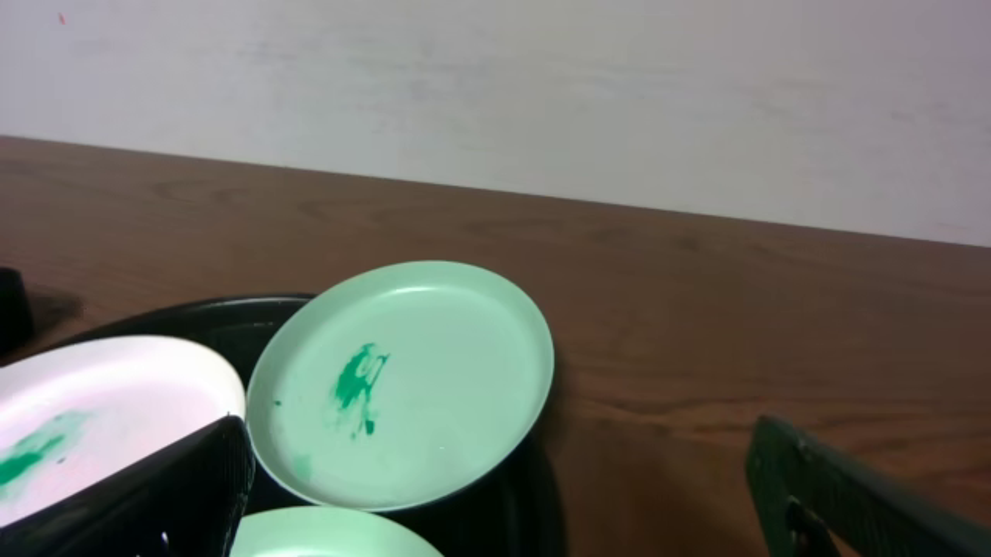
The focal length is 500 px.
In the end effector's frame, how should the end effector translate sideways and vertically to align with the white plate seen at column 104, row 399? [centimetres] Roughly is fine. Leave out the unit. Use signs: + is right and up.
[-24, -13]
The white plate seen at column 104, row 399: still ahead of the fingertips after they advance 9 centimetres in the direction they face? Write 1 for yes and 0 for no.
1
